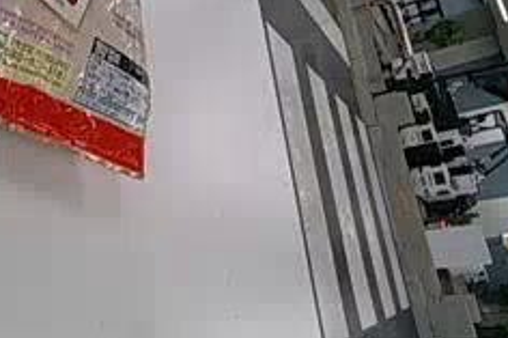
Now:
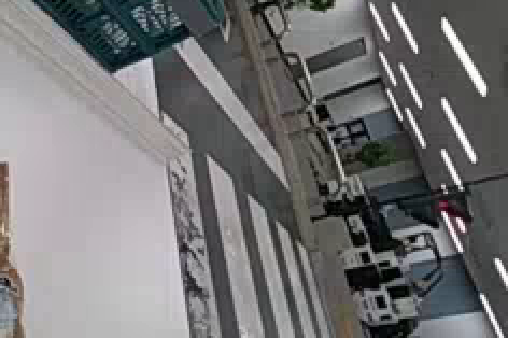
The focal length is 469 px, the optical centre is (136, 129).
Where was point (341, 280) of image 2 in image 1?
[399, 157]
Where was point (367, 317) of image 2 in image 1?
[423, 193]
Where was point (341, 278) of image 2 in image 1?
[399, 155]
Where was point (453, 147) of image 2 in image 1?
out of view
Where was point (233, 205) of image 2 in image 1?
[293, 74]
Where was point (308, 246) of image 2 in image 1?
[367, 121]
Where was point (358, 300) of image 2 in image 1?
[415, 176]
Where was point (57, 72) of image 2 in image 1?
out of view
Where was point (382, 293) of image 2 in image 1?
[441, 170]
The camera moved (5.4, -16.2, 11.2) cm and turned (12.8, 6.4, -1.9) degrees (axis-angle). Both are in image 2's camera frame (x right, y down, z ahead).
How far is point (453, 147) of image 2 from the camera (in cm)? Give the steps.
Same point in image 1: out of view, so can't triangulate
Estimated depth ~ 884.3 cm
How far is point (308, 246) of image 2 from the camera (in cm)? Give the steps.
Same point in image 1: (367, 121)
Lens distortion: small
Corrected for the turn = (367, 121) rotated by (-12.8, -6.4, 1.9) degrees = (308, 232)
Shift in y = 232 - 246 = -14 px
Pixels from centre = 232 - 129 = 103 px
Depth = (focal length * move down - pixels from centre * move ahead) / shift = (469 * (-16.2) - 103 * 11.2) / (-14) = (-7597.8 - 1153.6) / (-14) = -8751.4 / (-14) = 625.1 cm
